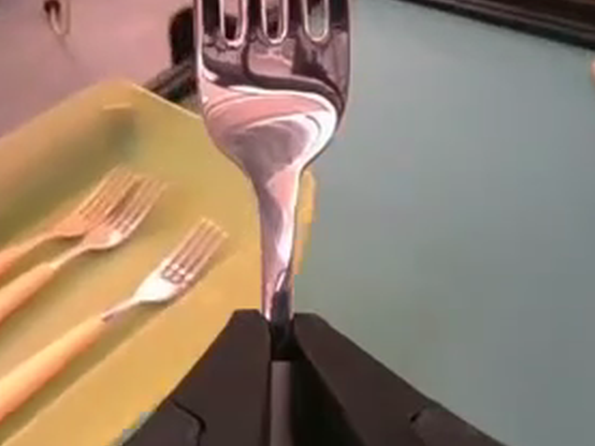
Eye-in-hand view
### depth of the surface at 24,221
44 cm from the camera.

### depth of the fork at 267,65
11 cm from the camera.

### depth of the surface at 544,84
55 cm from the camera.

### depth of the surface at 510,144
50 cm from the camera.

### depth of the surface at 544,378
36 cm from the camera.

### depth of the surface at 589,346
38 cm from the camera.

